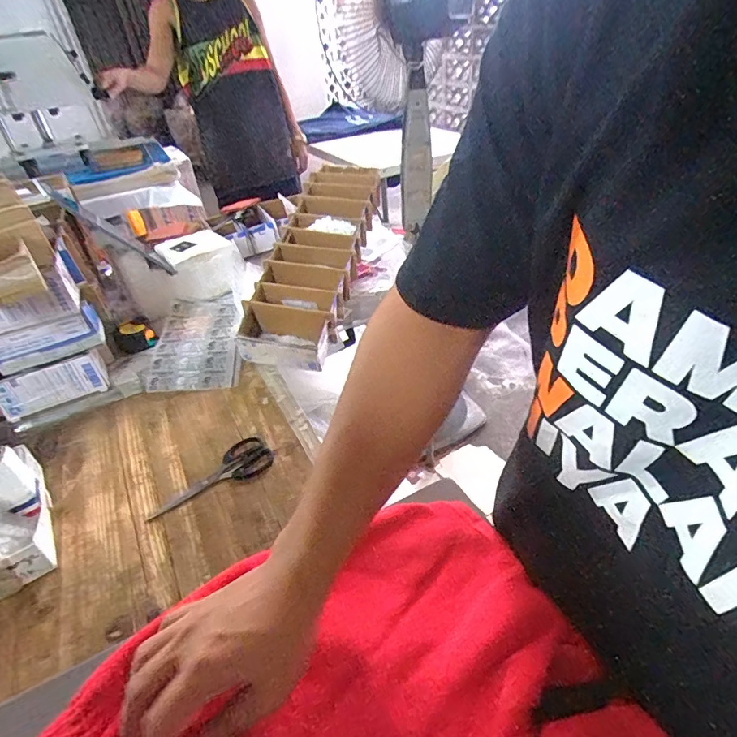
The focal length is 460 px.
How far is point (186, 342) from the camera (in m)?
0.89
